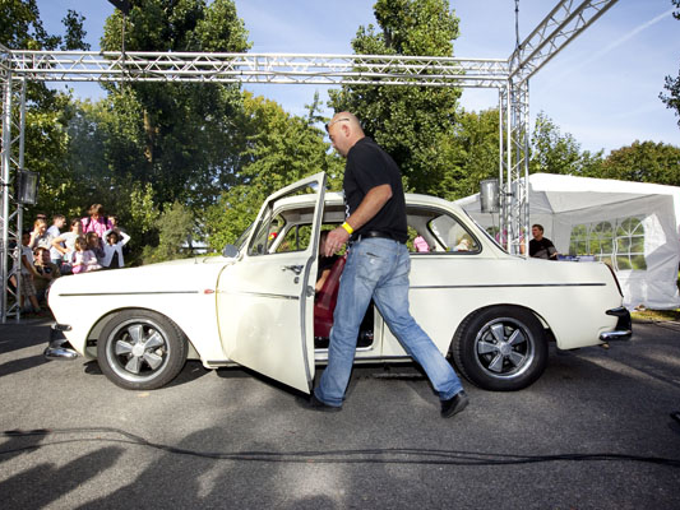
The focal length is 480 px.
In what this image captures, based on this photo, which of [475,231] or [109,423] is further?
[475,231]

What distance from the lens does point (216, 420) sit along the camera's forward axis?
3286mm

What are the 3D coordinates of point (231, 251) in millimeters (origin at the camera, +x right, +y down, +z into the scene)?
(-940, -28, 4118)

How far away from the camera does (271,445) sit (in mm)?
2852

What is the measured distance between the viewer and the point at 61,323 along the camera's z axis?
12.9 ft

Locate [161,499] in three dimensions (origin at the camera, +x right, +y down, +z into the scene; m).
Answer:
(-0.83, 1.14, 2.20)

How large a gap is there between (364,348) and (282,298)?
925 mm

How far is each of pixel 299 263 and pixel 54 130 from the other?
17.5m

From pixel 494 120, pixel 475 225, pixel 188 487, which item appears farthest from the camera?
pixel 494 120

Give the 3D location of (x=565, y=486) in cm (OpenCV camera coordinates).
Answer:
(110, 113, 235)

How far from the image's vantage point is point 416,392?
396 centimetres

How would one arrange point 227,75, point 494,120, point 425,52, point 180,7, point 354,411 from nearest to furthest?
point 354,411, point 227,75, point 425,52, point 180,7, point 494,120

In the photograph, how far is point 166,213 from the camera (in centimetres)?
2209

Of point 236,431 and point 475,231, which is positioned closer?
point 236,431

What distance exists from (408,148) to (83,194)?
14151 millimetres

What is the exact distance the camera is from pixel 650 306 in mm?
10284

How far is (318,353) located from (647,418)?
2332 millimetres

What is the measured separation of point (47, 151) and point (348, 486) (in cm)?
1864

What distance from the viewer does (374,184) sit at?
313 cm

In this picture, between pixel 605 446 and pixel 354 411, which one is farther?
pixel 354 411

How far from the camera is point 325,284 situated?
419 centimetres

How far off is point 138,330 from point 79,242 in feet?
19.7

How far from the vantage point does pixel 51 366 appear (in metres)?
4.84
